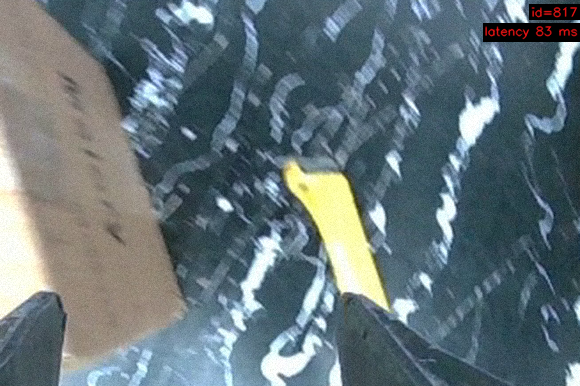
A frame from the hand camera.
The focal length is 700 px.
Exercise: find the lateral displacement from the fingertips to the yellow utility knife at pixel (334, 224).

right 7.2 cm

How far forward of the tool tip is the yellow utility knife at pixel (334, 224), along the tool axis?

~17.6 cm

